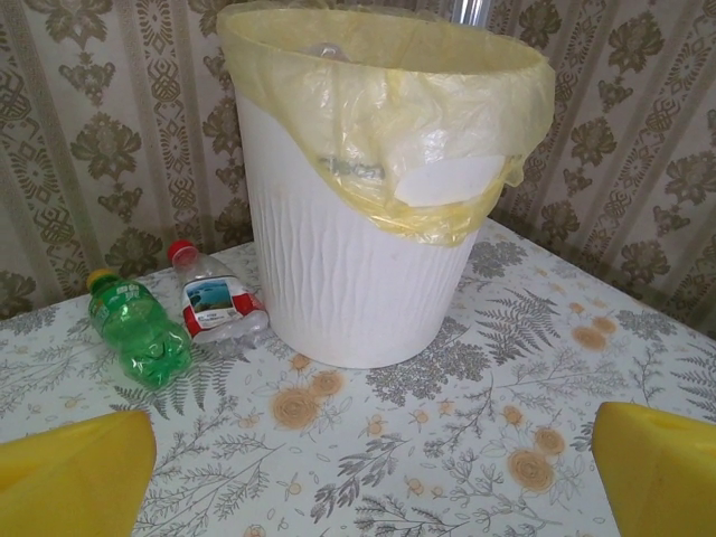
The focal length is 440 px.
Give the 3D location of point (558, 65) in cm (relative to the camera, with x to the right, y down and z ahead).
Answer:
(29.5, -30.5, 64.7)

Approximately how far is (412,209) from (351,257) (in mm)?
68

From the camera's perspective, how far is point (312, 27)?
452 millimetres

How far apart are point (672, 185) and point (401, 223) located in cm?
48.0

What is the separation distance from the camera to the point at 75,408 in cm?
38.6

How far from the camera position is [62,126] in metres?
0.423

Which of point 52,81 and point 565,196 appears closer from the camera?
point 52,81

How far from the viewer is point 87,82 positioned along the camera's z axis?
0.420m

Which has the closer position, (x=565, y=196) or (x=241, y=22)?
(x=241, y=22)

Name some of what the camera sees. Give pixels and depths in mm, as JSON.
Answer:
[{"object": "red-capped bottle", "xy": [218, 303], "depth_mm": 462}, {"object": "green bottle", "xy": [139, 330], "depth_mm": 394}]

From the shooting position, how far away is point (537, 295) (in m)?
0.590

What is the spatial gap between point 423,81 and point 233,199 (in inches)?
15.77

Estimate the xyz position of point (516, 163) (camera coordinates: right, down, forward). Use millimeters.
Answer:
(116, -79, 326)

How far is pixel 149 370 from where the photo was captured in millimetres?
388

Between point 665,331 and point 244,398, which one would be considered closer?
point 244,398

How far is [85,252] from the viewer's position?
49.8cm

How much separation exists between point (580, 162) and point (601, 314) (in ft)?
0.815

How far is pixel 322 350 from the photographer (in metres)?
0.444
